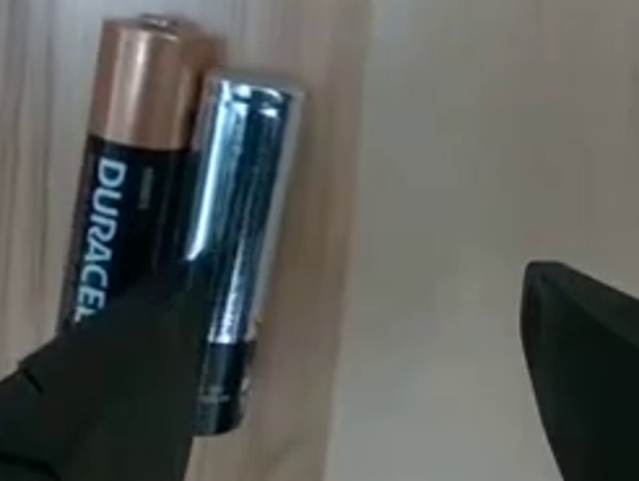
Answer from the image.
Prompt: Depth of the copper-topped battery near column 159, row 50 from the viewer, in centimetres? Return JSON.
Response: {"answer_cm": 10.8}

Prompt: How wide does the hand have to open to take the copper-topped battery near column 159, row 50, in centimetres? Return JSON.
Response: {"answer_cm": 1.3}

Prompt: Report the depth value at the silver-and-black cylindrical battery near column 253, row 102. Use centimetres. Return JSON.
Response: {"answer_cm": 10.5}

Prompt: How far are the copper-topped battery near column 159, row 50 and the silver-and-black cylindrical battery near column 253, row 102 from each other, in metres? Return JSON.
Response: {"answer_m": 0.014}

